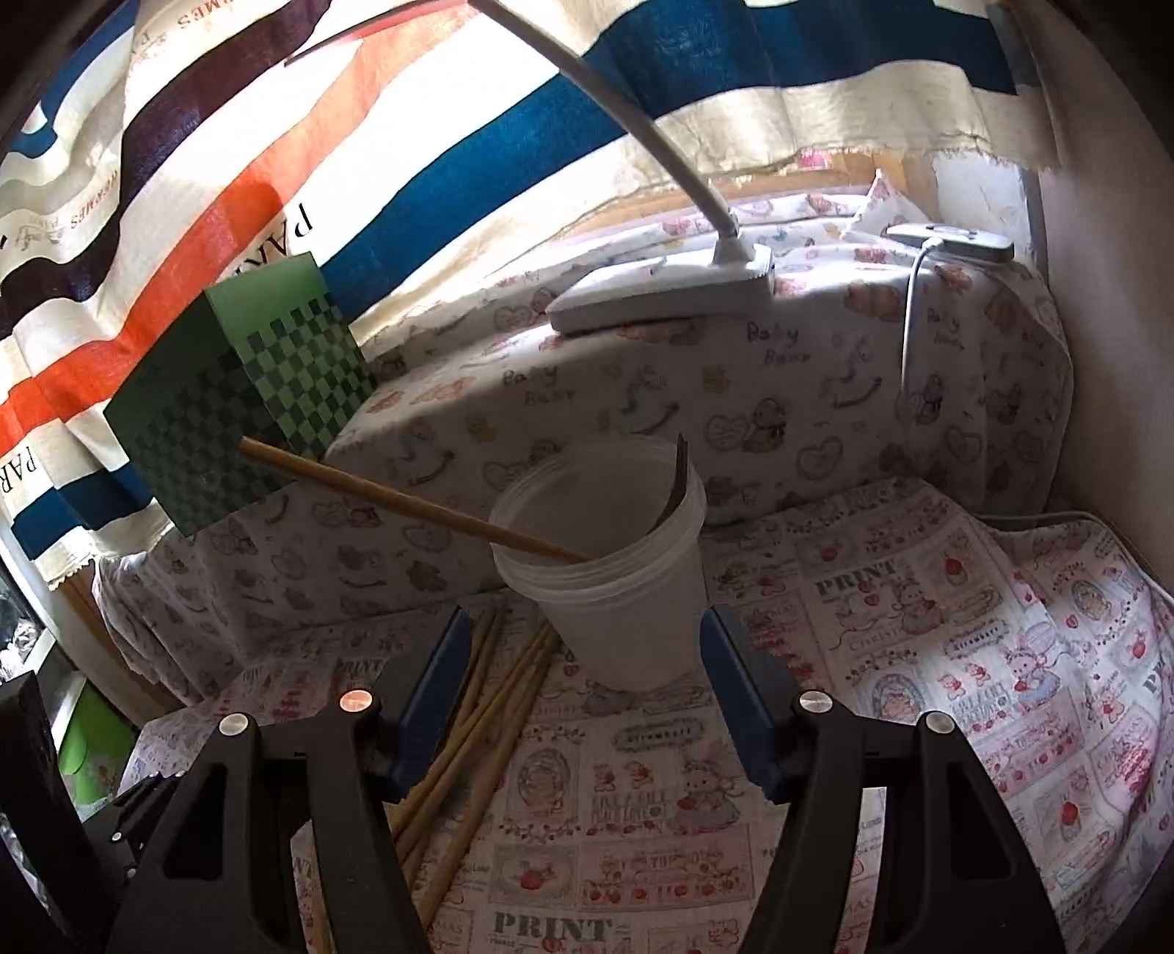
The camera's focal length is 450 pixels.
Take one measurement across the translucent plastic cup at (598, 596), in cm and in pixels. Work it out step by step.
Actual size ≈ 12.9 cm
Endpoints: (597, 440), (599, 682)
Apparent size = √((599 − 597)² + (682 − 440)²) = 242 px
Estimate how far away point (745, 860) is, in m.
0.130
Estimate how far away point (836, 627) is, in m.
0.207
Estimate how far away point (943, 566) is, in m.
0.201
